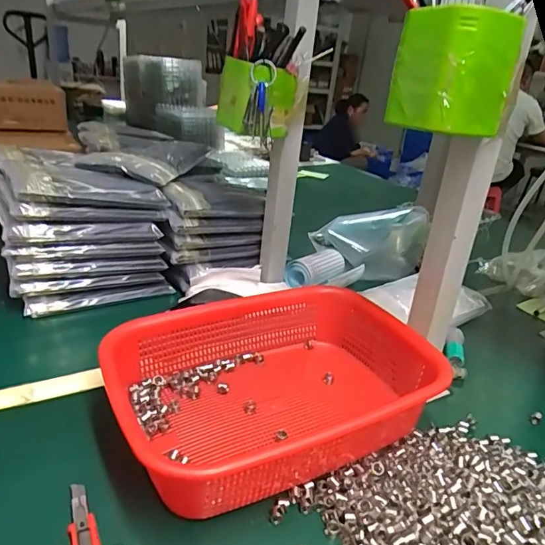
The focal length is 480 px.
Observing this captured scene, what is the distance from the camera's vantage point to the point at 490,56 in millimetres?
331

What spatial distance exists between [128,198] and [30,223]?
0.124m

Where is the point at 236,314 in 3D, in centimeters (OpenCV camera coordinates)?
(-3.9, 4.6, 51.7)

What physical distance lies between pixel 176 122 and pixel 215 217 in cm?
135.1

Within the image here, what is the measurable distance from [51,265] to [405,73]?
475 mm

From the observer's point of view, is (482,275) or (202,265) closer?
(202,265)

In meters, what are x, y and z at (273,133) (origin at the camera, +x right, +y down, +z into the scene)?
(0.002, -0.176, 0.603)

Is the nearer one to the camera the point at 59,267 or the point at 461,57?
the point at 461,57

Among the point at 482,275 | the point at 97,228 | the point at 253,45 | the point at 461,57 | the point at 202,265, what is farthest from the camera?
the point at 482,275

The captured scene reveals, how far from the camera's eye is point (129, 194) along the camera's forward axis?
0.647 meters

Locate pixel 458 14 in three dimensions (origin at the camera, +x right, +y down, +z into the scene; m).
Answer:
(0.124, -0.172, 0.318)

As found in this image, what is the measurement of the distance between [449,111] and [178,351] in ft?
1.095

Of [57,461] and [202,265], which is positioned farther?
[202,265]

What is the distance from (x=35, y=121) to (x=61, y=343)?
90.7cm

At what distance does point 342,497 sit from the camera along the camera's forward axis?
1.219ft

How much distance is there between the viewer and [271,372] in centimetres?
51.1

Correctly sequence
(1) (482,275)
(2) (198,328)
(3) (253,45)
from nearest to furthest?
(2) (198,328)
(3) (253,45)
(1) (482,275)

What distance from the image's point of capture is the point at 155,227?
0.661m

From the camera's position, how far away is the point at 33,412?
1.450 ft

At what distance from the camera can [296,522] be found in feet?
1.174

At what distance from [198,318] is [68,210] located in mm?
245

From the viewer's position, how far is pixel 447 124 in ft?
1.111

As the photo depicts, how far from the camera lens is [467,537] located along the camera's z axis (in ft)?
1.040
